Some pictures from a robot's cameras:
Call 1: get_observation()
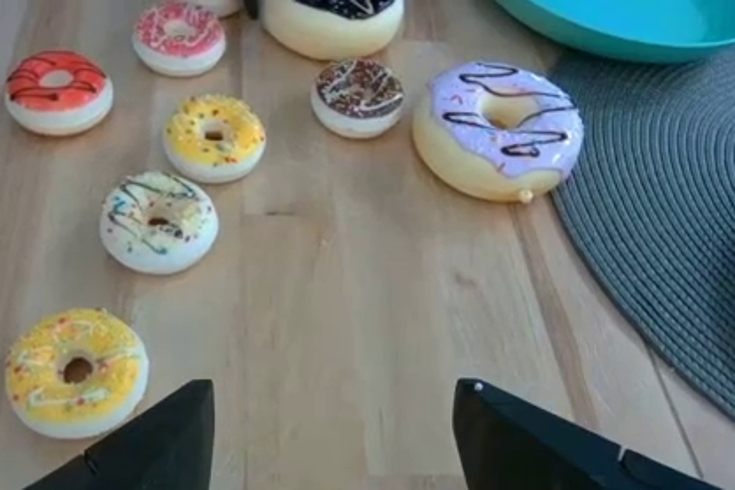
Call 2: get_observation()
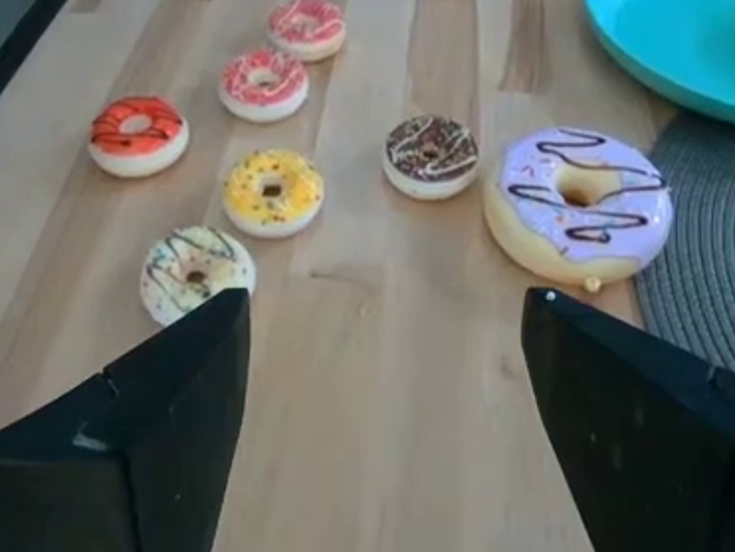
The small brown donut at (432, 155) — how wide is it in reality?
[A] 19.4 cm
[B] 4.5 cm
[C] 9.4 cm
[B] 4.5 cm
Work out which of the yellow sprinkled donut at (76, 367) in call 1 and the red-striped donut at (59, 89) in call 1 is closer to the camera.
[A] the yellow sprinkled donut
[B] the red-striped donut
[A] the yellow sprinkled donut
